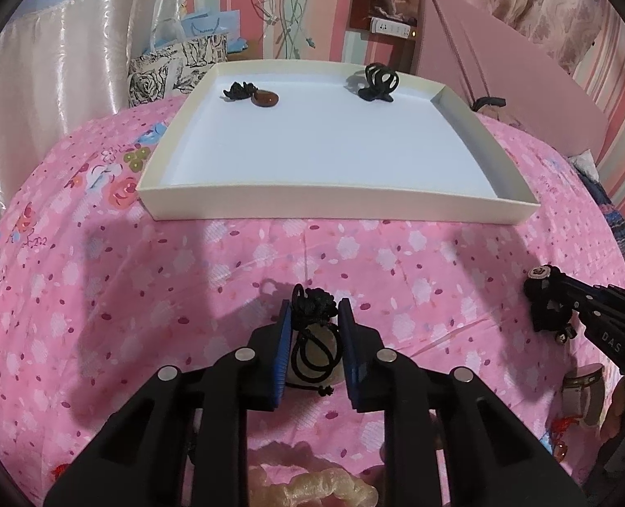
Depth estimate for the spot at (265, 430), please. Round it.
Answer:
About 10 cm.
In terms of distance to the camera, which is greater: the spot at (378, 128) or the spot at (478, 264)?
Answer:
The spot at (378, 128).
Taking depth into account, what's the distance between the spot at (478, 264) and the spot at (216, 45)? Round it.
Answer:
About 60 cm.
